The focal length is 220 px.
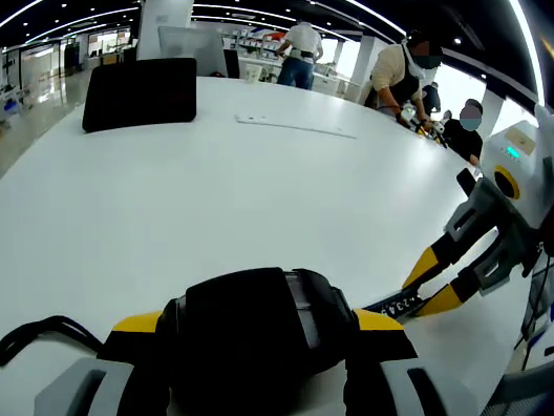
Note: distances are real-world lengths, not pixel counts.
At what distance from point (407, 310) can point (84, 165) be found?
16.19 inches

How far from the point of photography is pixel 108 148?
0.254 metres

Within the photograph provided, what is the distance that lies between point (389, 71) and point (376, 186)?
1.166m

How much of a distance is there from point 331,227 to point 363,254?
0.148 feet

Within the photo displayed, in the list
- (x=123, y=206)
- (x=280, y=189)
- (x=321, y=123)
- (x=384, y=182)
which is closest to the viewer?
(x=123, y=206)

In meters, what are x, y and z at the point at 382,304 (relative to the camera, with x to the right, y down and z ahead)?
(0.090, 0.080, 0.160)

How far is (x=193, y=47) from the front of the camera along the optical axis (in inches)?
33.13

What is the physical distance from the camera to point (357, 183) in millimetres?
322

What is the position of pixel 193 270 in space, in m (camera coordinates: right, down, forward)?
(-0.063, 0.047, 0.154)

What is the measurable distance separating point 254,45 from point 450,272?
5820mm

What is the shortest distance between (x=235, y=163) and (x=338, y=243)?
16.4 cm

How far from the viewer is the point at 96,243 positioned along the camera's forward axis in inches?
5.62

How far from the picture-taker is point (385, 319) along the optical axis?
0.288ft

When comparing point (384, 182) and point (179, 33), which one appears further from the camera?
point (179, 33)

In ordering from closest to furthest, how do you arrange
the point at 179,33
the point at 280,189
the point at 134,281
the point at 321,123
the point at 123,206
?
the point at 134,281
the point at 123,206
the point at 280,189
the point at 321,123
the point at 179,33

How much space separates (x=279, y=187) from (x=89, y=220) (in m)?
0.214

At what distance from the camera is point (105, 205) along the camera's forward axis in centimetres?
17.7

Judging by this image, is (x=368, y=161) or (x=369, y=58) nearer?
(x=368, y=161)

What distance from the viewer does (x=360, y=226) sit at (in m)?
0.243

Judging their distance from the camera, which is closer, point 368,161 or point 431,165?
point 368,161

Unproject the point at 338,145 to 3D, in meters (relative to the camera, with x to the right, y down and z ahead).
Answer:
(0.126, -0.127, 0.429)

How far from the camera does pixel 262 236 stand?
19.8 centimetres

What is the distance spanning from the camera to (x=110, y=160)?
0.234 meters
